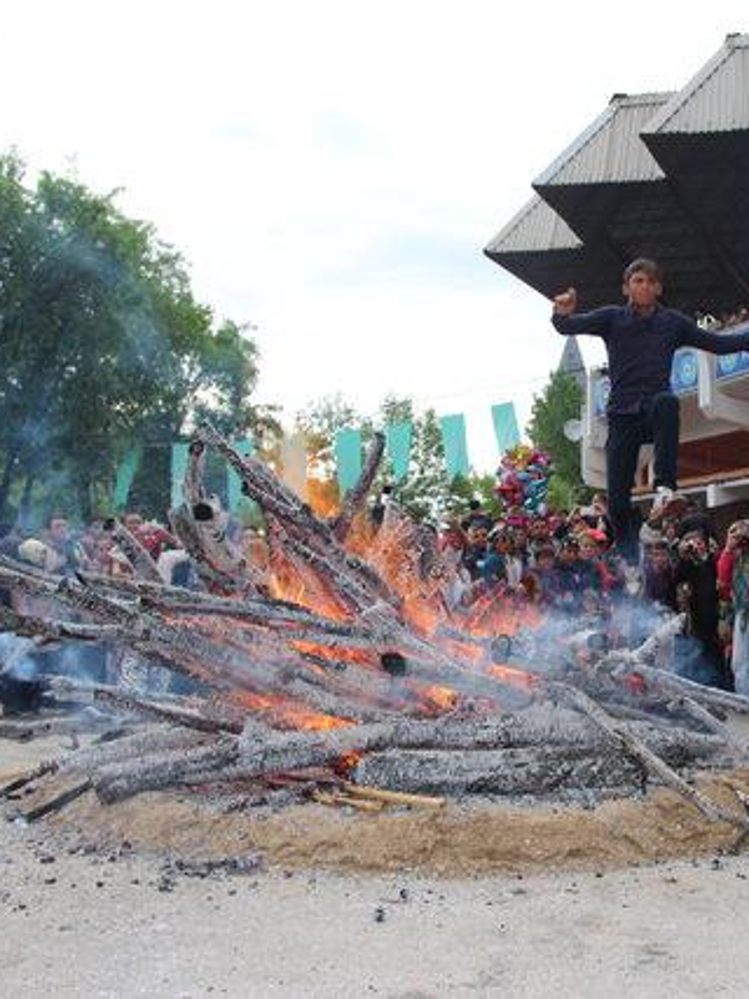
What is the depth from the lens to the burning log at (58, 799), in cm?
634.0
